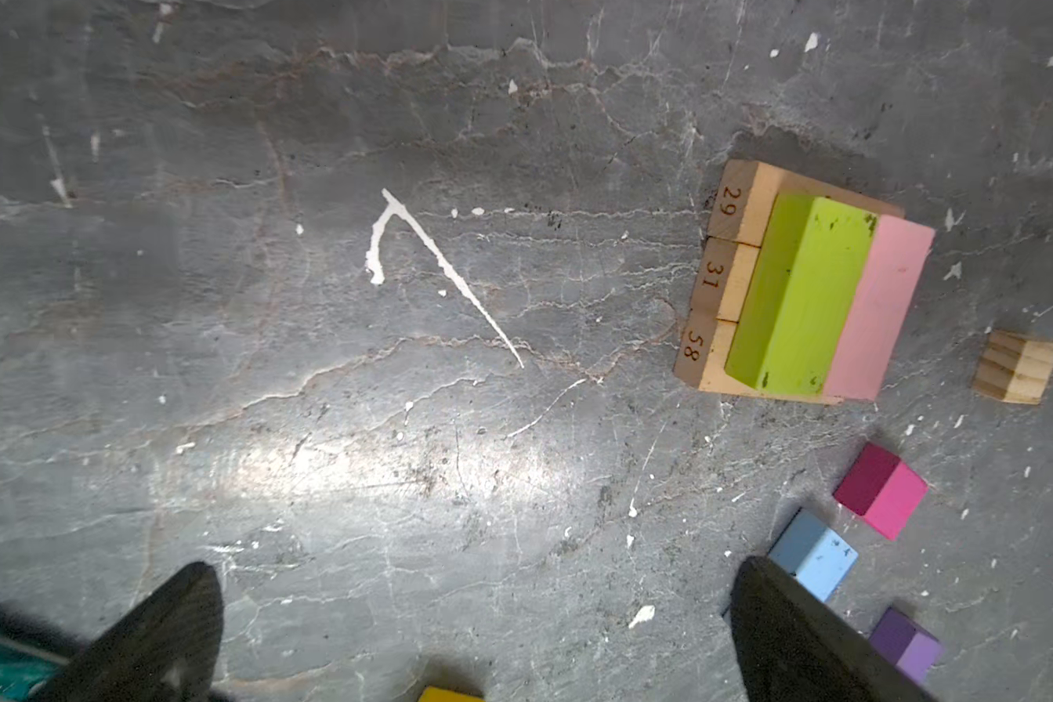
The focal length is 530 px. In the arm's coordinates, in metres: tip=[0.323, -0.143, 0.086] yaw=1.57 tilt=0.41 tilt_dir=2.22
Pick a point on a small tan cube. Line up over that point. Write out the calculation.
Small tan cube: pixel (1020, 361)
Where the gripper would land: (393, 415)
Offset right in the picture ≈ 0.290 m
Offset up in the picture ≈ -0.012 m (measured parallel to the ground, though from here the point appears above the landing spot)
Picture right, in the arm's axes = (cos(yaw), sin(yaw)) = (cos(1.57), sin(1.57)) = (0.001, 1.000)
Picture up, in the arm's axes = (-sin(yaw), cos(yaw)) = (-1.000, 0.001)
Move = offset right × picture right + offset up × picture up = 0.290 × (0.001, 1.000) + (-0.012) × (-1.000, 0.001) = (0.012, 0.290) m
Goal = tip + move = (0.323, -0.143) + (0.012, 0.290) = (0.335, 0.147) m
Distance to move = √(0.012² + 0.290²) = 0.290 m
Already lined up (within 0.02 m)? 0.290 ≥ 0.02, so no
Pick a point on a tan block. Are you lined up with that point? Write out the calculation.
Tan block: pixel (727, 263)
Where the gripper would land: (393, 415)
Offset right in the picture ≈ 0.111 m
Offset up in the picture ≈ 0.041 m
Picture right, in the arm's axes = (cos(yaw), sin(yaw)) = (cos(1.57), sin(1.57)) = (0.001, 1.000)
Picture up, in the arm's axes = (-sin(yaw), cos(yaw)) = (-1.000, 0.001)
Move = offset right × picture right + offset up × picture up = 0.111 × (0.001, 1.000) + 0.041 × (-1.000, 0.001) = (-0.041, 0.111) m
Goal = tip + move = (0.323, -0.143) + (-0.041, 0.111) = (0.282, -0.032) m
Distance to move = √((-0.041)² + 0.111²) = 0.118 m
Lined up (within 0.02 m)? 0.118 ≥ 0.02, so no
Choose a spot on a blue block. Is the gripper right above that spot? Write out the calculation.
Blue block: pixel (816, 557)
Where the gripper would land: (393, 415)
Offset right in the picture ≈ 0.179 m
Offset up in the picture ≈ -0.084 m
Picture right, in the arm's axes = (cos(yaw), sin(yaw)) = (cos(1.57), sin(1.57)) = (0.001, 1.000)
Picture up, in the arm's axes = (-sin(yaw), cos(yaw)) = (-1.000, 0.001)
Move = offset right × picture right + offset up × picture up = 0.179 × (0.001, 1.000) + (-0.084) × (-1.000, 0.001) = (0.084, 0.179) m
Goal = tip + move = (0.323, -0.143) + (0.084, 0.179) = (0.407, 0.036) m
Distance to move = √(0.084² + 0.179²) = 0.198 m
Lined up (within 0.02 m)? 0.198 ≥ 0.02, so no
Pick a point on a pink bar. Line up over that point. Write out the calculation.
Pink bar: pixel (899, 244)
Where the gripper would land: (393, 415)
Offset right in the picture ≈ 0.166 m
Offset up in the picture ≈ 0.047 m
Picture right, in the arm's axes = (cos(yaw), sin(yaw)) = (cos(1.57), sin(1.57)) = (0.001, 1.000)
Picture up, in the arm's axes = (-sin(yaw), cos(yaw)) = (-1.000, 0.001)
Move = offset right × picture right + offset up × picture up = 0.166 × (0.001, 1.000) + 0.047 × (-1.000, 0.001) = (-0.047, 0.166) m
Goal = tip + move = (0.323, -0.143) + (-0.047, 0.166) = (0.276, 0.023) m
Distance to move = √((-0.047)² + 0.166²) = 0.173 m
Already lined up (within 0.02 m)? 0.173 ≥ 0.02, so no
